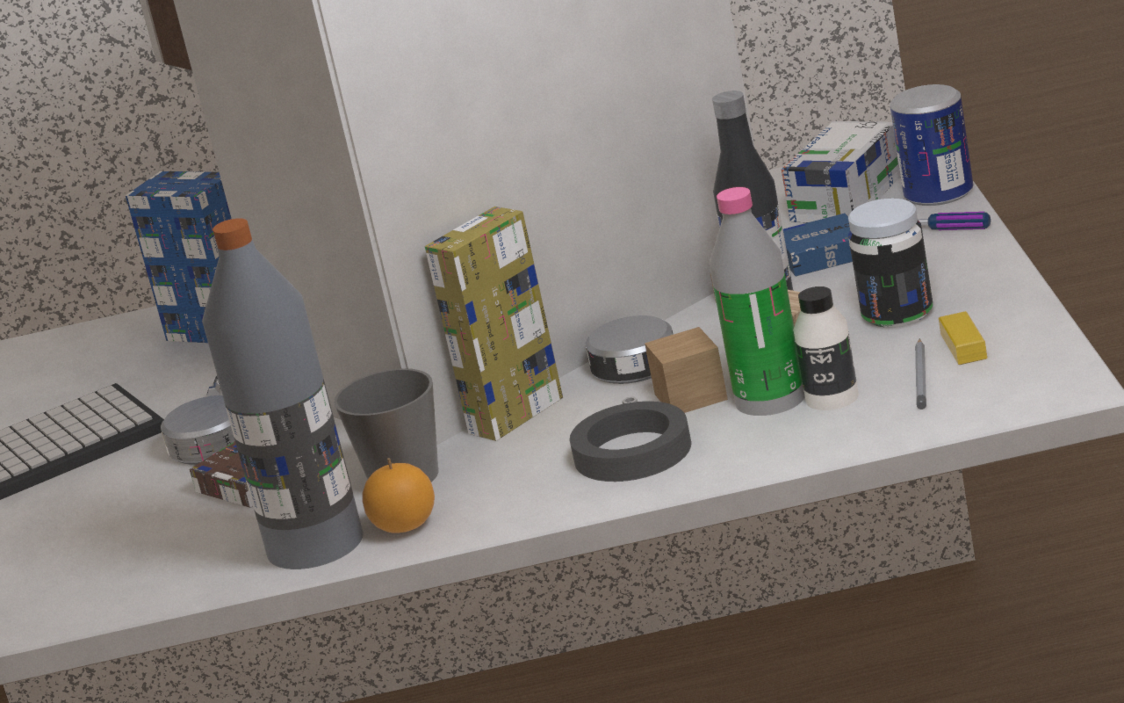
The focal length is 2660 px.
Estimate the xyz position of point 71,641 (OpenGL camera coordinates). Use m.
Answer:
(-0.424, -0.251, -2.297)

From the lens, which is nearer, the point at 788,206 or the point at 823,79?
the point at 788,206

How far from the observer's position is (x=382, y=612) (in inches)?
134.04

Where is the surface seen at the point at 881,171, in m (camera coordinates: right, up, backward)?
(0.340, 0.191, -2.831)

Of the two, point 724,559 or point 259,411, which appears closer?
point 259,411

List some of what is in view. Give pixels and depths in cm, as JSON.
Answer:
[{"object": "screwdriver", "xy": [957, 221], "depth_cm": 270.8}, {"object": "box", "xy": [494, 322], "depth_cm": 245.6}]

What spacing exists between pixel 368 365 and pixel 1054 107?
2624 mm

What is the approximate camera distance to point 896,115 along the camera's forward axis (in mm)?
2761

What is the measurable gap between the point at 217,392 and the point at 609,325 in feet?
1.36

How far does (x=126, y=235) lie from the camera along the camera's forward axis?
3166 millimetres

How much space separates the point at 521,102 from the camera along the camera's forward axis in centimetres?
248.1

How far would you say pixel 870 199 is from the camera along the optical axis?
2.81 metres

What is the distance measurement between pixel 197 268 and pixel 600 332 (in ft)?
1.56

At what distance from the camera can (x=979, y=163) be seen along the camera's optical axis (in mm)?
4679

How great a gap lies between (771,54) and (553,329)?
0.73 m

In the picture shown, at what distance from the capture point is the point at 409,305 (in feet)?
8.02

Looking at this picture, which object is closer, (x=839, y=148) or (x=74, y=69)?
(x=839, y=148)

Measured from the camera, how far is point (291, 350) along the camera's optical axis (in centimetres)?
225.3
